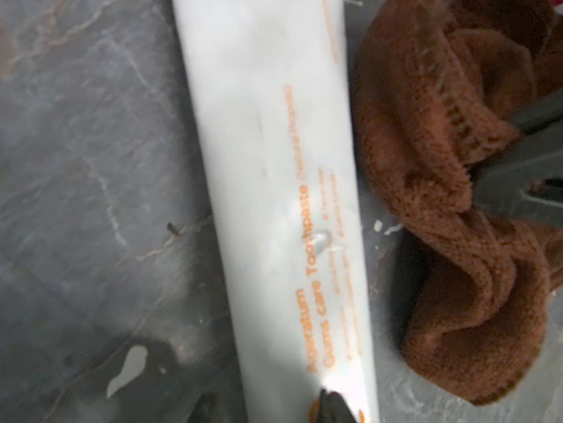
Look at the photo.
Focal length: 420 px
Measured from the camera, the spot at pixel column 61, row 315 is 9.0 cm away.
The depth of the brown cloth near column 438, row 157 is 11.4 cm.
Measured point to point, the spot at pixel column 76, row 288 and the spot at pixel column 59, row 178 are 2.2 cm apart.
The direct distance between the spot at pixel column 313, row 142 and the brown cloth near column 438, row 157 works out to 3.5 cm.
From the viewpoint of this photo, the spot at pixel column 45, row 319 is 8.8 cm away.
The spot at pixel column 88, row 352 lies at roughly 9.4 cm from the camera.
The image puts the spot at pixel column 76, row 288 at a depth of 9.1 cm.
